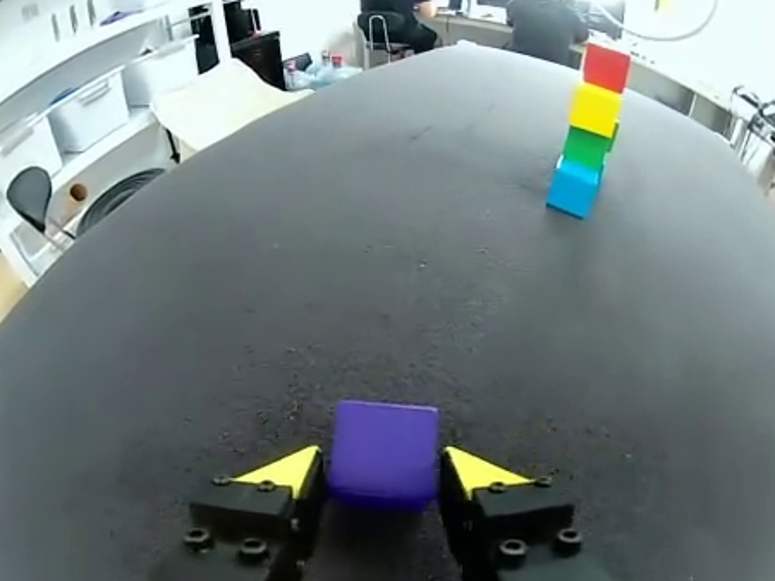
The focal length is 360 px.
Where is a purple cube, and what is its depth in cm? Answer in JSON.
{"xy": [385, 454], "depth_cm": 10.0}
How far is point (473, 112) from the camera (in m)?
0.344
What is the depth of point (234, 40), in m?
1.297
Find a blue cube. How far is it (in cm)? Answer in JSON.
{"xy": [576, 183], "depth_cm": 20.5}
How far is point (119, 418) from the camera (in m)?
0.134
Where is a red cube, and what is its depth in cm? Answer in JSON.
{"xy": [607, 67], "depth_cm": 15.9}
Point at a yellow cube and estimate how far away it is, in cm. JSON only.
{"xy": [595, 110], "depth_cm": 17.4}
